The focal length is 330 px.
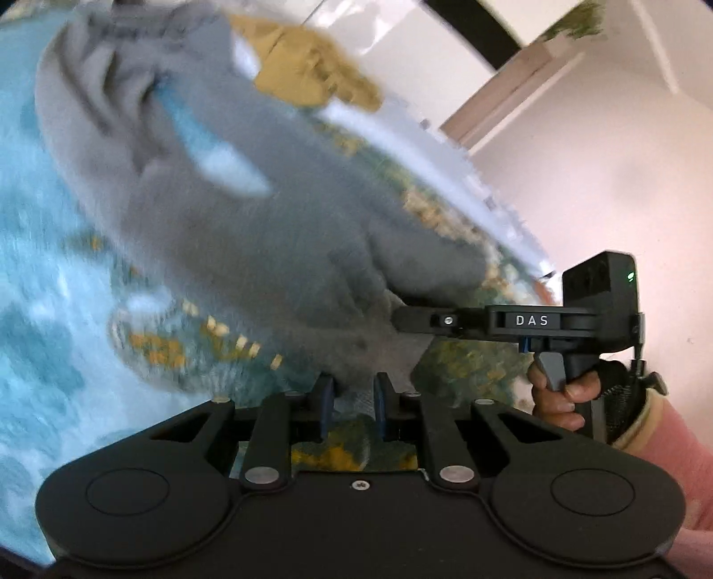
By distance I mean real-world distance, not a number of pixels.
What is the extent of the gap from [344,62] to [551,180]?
249.5 cm

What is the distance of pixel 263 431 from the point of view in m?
0.08

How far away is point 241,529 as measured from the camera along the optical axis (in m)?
0.04

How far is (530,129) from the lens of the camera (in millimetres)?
2675

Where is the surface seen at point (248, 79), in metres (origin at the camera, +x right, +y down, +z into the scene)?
(-0.182, -0.350, 0.427)

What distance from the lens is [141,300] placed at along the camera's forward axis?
148 millimetres

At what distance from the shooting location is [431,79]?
5.196 ft

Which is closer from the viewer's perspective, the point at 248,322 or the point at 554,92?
the point at 248,322

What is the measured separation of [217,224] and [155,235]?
48mm

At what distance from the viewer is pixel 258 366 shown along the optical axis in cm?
17.7

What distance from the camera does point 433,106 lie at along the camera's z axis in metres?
1.71

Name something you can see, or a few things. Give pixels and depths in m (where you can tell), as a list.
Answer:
- grey sweater (232, 214)
- mustard cloth (308, 63): 0.465 m

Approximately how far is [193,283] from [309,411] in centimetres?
11.7

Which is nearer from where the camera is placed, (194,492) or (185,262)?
(194,492)

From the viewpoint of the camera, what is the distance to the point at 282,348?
0.629 feet

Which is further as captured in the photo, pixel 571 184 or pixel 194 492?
pixel 571 184

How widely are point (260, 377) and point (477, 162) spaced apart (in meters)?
3.54

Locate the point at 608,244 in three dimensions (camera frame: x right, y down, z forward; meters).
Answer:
(1.814, -0.397, 1.945)
